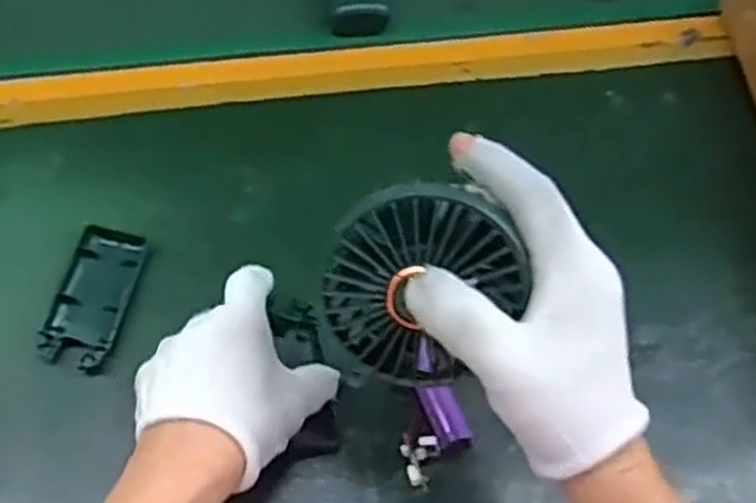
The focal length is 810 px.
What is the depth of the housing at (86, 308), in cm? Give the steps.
Edge pixels: (130, 233), (79, 370)
Real size ≈ 9.0 cm
Apparent size = √((130 − 79)² + (370 − 233)²) = 146 px
Distance from the camera = focal length × real size ÷ apparent size = 810 × 9.0 ÷ 146 = 49.9 cm
